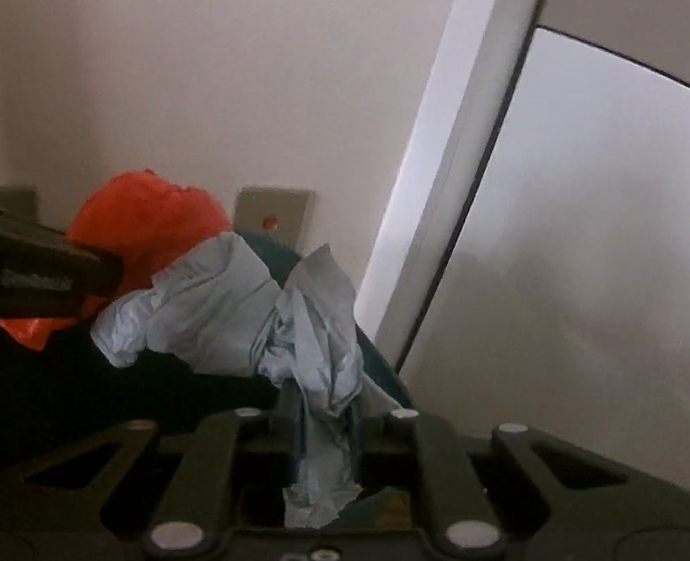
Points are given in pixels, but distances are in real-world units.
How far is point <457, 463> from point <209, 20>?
Approx. 0.466 m.
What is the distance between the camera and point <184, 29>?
Approx. 0.415 m.
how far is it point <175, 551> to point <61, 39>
Approx. 0.474 m.
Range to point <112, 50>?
Approx. 0.397 m.
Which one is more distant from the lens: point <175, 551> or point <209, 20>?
Point <209, 20>.
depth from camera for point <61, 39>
Approx. 0.368 m.
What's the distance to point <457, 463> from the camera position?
Approx. 0.075 m.
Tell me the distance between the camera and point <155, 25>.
Approx. 0.401 m.
